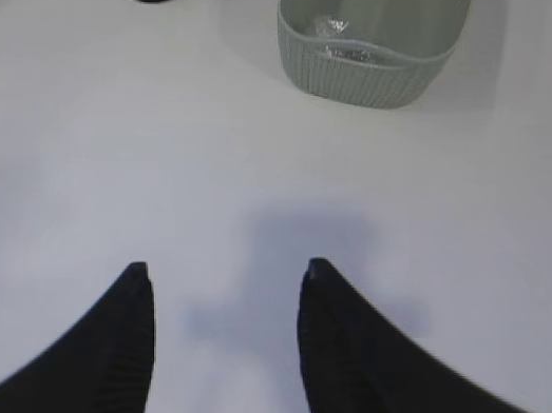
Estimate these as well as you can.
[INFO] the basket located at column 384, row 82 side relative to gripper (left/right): Right
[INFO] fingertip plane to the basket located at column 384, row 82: 0.331 m
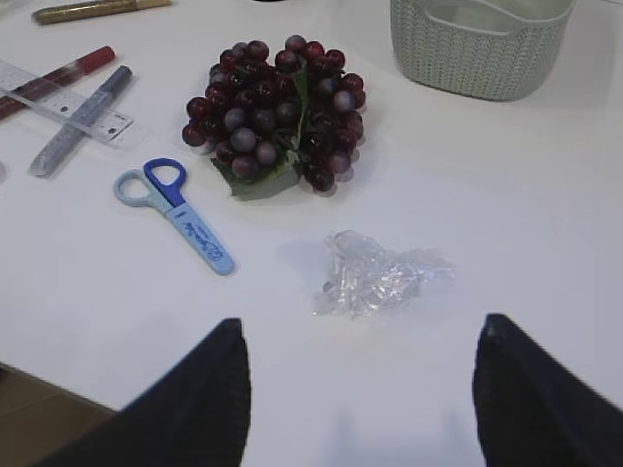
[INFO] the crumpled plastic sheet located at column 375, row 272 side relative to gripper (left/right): Right
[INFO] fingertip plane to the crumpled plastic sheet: 0.236 m
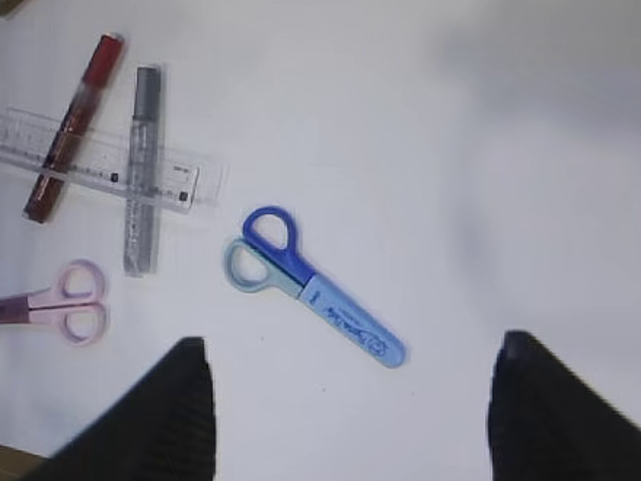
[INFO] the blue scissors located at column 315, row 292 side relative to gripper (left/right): Left
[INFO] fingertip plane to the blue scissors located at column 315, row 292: 0.251 m
